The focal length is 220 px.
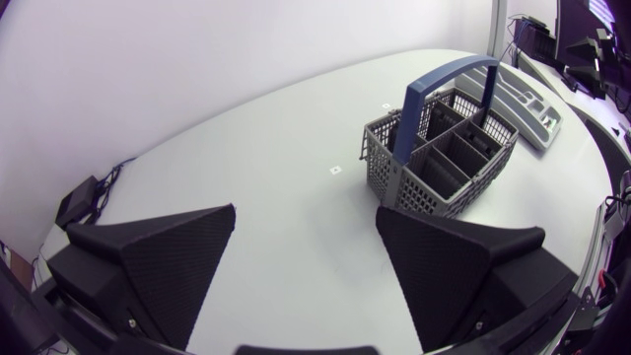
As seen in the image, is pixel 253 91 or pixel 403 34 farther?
pixel 403 34

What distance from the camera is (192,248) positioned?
6.6cm

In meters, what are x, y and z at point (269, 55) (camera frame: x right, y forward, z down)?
(-0.106, 0.597, -0.307)

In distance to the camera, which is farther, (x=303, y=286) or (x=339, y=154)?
(x=339, y=154)

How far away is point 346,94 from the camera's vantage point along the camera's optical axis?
57.2 centimetres

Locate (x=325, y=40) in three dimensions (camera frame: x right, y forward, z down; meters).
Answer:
(0.063, 0.635, -0.380)

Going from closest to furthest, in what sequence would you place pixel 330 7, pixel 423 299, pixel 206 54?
pixel 423 299, pixel 206 54, pixel 330 7

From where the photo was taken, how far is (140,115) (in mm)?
518

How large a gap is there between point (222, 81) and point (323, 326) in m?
0.624

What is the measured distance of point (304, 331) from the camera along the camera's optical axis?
22.0 centimetres

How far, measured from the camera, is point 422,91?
0.554 ft

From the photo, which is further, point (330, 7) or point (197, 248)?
point (330, 7)

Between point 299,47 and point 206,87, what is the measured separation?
299 mm

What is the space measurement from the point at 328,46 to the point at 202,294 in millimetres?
726

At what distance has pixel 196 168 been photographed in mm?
473

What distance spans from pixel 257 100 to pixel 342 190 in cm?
41.1

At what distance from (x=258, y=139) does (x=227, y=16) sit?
1.136 feet

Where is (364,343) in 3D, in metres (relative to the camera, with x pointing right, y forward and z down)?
(0.070, 0.196, 0.221)

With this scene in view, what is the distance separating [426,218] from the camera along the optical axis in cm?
7.1

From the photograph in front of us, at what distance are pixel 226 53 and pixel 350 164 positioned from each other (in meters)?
0.446

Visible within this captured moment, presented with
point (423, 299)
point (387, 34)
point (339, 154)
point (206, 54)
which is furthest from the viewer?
point (387, 34)

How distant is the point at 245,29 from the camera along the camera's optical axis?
0.516 metres

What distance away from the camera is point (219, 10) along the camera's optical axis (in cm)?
45.1
